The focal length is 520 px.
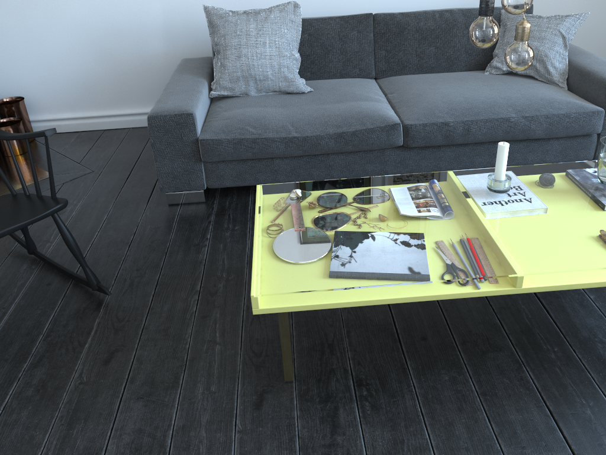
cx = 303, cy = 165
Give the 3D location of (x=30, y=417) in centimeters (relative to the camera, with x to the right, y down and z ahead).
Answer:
(-79, 73, 151)

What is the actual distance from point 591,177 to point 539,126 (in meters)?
9.82

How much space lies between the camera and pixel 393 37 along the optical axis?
302 centimetres

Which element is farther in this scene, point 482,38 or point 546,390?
point 546,390

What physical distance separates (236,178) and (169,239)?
1.42 feet

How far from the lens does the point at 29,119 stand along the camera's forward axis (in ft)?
11.2

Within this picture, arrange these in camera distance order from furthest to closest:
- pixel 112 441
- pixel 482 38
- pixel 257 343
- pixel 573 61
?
pixel 573 61, pixel 257 343, pixel 112 441, pixel 482 38

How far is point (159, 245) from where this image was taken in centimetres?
226

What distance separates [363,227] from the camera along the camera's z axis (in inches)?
468

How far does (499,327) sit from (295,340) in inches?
26.7

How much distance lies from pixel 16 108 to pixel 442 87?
2.62m

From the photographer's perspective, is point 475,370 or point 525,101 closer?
point 475,370

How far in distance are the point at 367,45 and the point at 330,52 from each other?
222 millimetres

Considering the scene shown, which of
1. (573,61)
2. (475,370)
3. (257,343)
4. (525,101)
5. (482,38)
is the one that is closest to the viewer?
(482,38)

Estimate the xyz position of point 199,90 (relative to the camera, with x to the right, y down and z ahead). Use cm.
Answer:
(-52, -38, 265)

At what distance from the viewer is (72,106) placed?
3506 millimetres

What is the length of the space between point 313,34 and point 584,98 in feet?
4.81

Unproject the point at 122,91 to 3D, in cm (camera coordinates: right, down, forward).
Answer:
(-121, -49, 348)

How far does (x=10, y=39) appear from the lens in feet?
10.8

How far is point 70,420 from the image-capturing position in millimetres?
1490

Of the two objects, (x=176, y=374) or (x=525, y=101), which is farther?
(x=525, y=101)

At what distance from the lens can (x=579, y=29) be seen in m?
3.47

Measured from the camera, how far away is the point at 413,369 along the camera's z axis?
1589 millimetres
